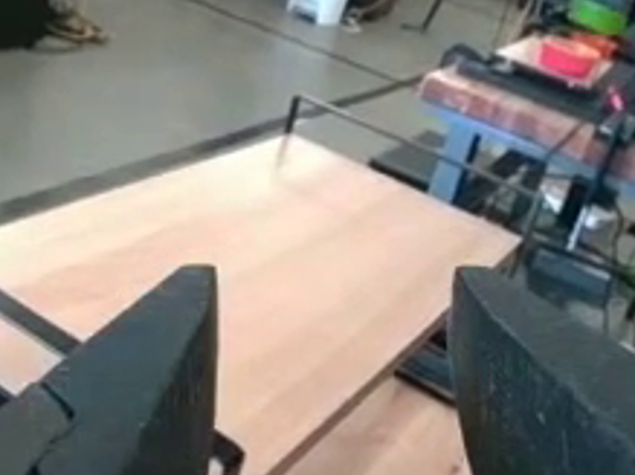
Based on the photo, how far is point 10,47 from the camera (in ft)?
13.079

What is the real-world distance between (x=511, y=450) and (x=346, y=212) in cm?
54.6

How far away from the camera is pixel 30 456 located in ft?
0.210

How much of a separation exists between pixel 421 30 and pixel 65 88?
2.499 meters

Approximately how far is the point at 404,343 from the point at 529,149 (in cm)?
134.2

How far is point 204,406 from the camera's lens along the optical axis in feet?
0.315

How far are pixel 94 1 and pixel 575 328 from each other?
5199 mm

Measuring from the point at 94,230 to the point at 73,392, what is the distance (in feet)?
1.459

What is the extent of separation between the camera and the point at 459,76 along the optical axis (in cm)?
182.5

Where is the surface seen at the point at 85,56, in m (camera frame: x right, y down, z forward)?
(-1.075, -0.840, 4.232)

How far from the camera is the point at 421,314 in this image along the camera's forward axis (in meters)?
0.533

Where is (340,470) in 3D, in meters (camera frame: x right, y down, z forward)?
(0.014, 0.150, 0.631)

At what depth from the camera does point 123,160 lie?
3.254 meters

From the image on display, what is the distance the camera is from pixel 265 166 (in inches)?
26.43

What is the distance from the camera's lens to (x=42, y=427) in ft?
0.223

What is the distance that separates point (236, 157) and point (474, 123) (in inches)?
46.94

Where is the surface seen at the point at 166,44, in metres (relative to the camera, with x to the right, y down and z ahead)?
(-0.793, -1.013, 4.818)

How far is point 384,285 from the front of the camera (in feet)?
1.802
